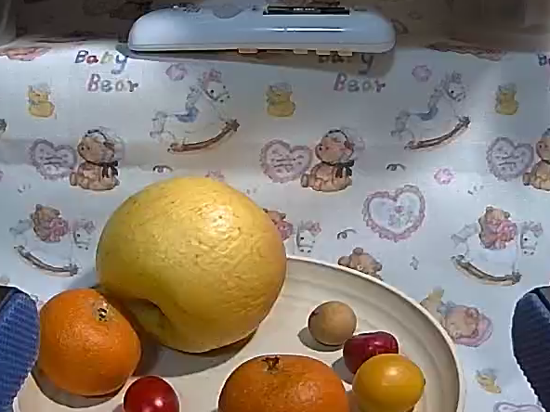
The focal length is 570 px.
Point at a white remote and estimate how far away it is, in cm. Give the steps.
Pixel: (260, 32)
Edges: (130, 28), (394, 28)
Size in pixels = 394 - 130 = 264 px
Real size ≈ 13.8 cm
Distance from the camera = focal length × real size / size in pixels = 570 × 13.8 / 264 = 29.8 cm
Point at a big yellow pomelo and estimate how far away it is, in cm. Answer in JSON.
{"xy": [191, 259], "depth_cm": 23.2}
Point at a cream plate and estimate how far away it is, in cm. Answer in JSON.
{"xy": [425, 362], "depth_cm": 24.6}
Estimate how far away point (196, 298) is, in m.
0.23
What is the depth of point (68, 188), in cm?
31.2
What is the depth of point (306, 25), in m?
0.29
